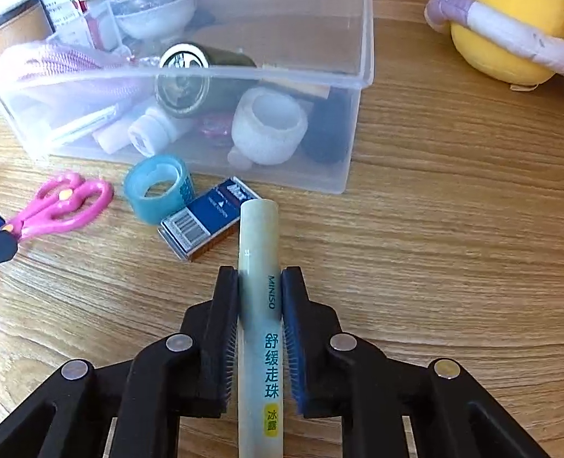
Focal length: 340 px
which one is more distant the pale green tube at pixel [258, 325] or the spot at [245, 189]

the spot at [245, 189]

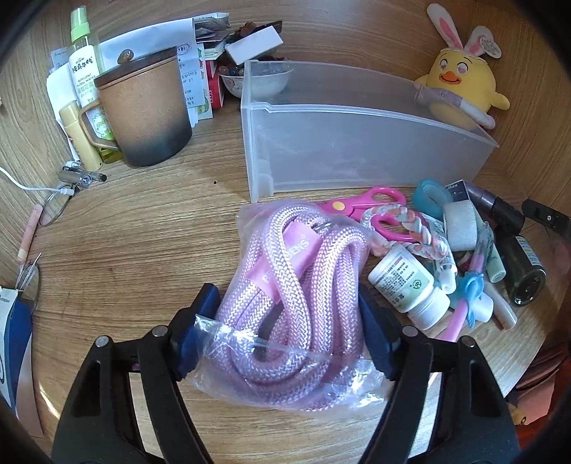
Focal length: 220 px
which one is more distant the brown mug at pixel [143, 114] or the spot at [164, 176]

the spot at [164, 176]

